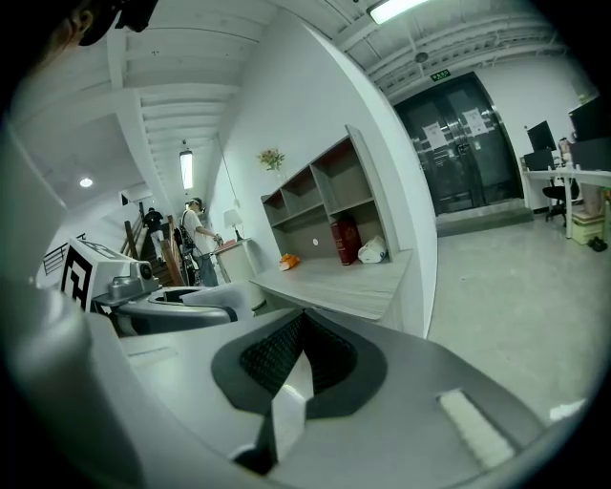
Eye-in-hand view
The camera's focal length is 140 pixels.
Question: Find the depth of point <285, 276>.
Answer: 87.9 centimetres

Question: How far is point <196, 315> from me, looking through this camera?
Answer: 7.9 centimetres

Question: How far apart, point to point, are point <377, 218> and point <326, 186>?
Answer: 31.7 centimetres

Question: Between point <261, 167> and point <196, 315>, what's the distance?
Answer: 143.2 centimetres

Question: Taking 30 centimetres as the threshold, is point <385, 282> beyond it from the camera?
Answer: yes

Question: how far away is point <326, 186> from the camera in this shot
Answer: 74.7 centimetres

